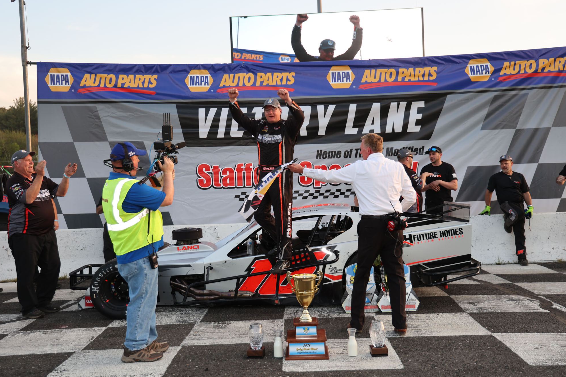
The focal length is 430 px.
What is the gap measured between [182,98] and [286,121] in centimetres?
332

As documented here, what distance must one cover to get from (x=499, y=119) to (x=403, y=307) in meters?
5.54

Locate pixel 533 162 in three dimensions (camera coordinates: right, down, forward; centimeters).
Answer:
(474, -49, 816)

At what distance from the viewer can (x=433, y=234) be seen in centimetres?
516

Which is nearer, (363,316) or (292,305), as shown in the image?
(363,316)

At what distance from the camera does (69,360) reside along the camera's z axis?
3.78 m

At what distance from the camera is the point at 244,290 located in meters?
5.12

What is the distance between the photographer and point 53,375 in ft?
11.4

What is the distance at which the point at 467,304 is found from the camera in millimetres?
5100

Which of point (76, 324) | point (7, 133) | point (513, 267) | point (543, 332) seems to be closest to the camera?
point (543, 332)

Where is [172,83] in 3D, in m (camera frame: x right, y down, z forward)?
(-2.03, -1.93, 7.95)

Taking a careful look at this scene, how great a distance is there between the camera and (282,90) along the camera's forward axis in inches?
183

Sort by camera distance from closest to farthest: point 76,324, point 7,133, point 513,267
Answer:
point 76,324, point 513,267, point 7,133

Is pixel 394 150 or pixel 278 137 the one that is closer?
pixel 278 137

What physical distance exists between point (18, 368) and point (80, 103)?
5.41 meters

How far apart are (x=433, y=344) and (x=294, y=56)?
553 inches

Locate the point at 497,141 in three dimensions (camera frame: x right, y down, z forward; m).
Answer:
(4.04, -0.88, 8.13)

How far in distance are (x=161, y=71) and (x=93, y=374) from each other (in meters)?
5.83

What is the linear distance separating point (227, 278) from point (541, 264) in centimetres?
593

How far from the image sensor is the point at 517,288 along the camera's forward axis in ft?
19.1

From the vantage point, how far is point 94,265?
5530mm

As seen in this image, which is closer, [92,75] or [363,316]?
[363,316]

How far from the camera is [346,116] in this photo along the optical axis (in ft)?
26.5
